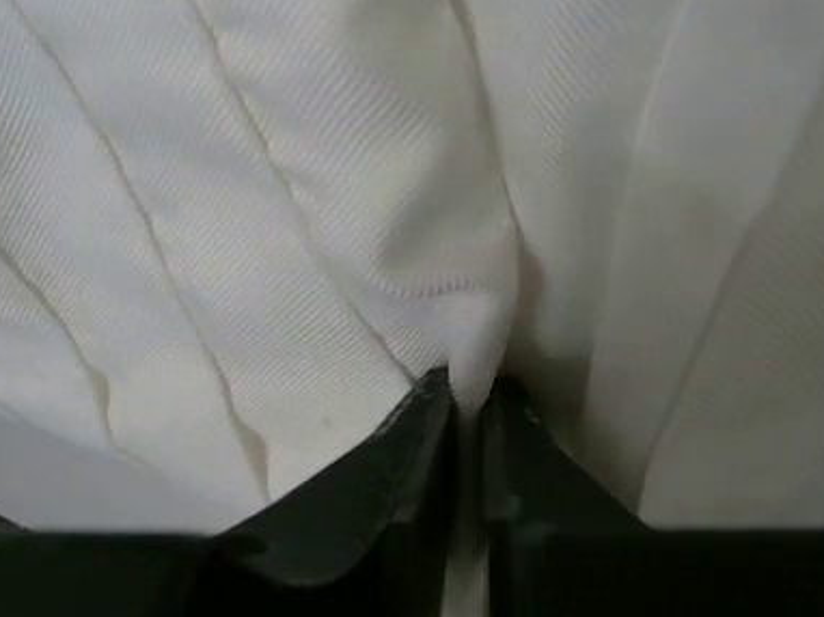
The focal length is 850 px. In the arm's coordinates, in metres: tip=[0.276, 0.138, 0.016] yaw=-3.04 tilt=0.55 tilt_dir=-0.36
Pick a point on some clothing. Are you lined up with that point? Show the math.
Clothing: at (251, 98)
Spot straight below the gripper: (471, 398)
Offset right in the image ~ -0.031 m
Offset up in the image ~ 0.053 m
Image right, in the arm's axes = (cos(yaw), sin(yaw)) = (cos(-3.04), sin(-3.04)) = (-0.995, -0.101)
Image up, in the arm's axes = (-sin(yaw), cos(yaw)) = (0.101, -0.995)
Move = offset right * image right + offset up * image up = -0.031 * (-0.995, -0.101) + 0.053 * (0.101, -0.995) = (0.036, -0.050) m
Goal = tip + move = (0.276, 0.138) + (0.036, -0.050) = (0.312, 0.088) m
Length of the move = sqrt(0.036**2 + (-0.050)**2) = 0.062 m
Lined up (within 0.02 m)? 0.062 >= 0.02, so no
